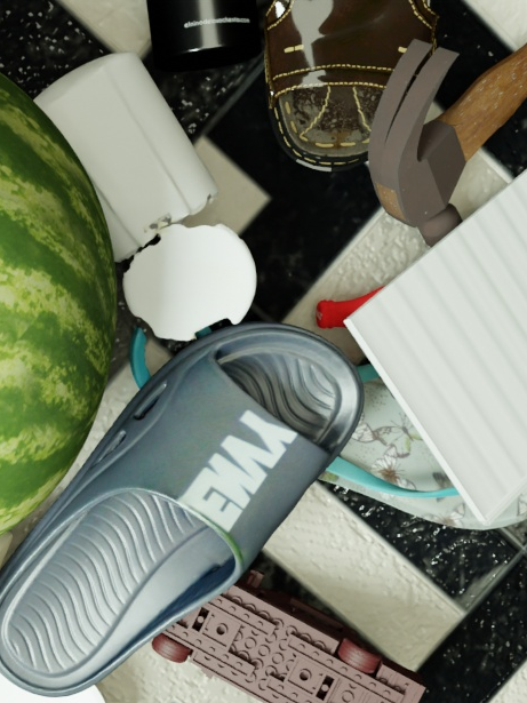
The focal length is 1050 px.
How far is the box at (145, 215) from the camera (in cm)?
58.5
